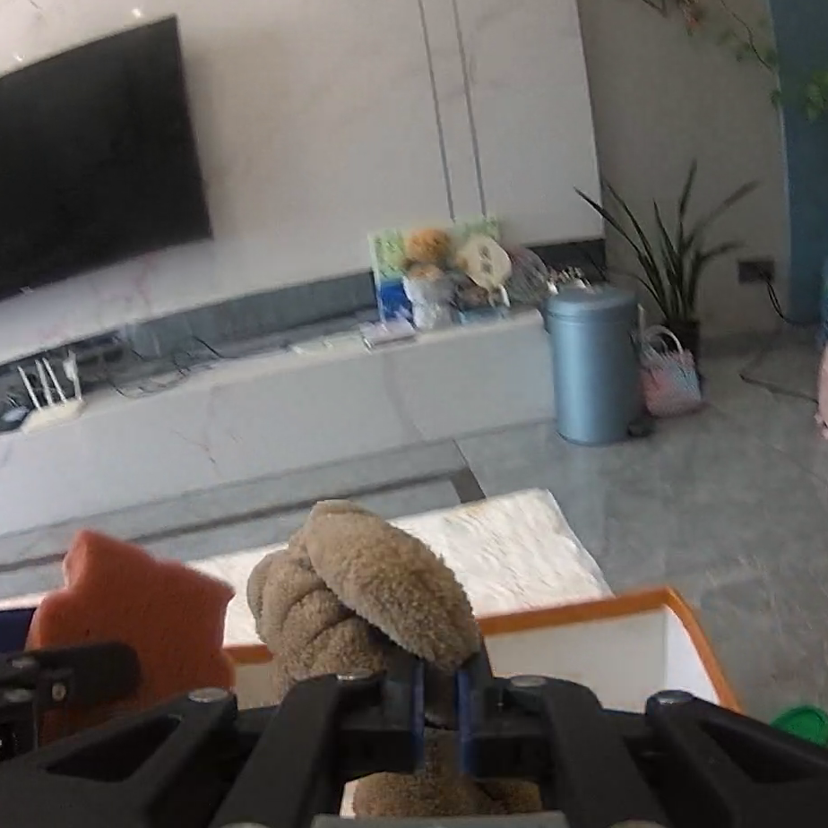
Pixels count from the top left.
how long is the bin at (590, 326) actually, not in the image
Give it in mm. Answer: 398 mm
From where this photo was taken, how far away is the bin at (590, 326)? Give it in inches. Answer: 62.2 in
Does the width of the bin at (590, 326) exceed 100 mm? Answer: Yes
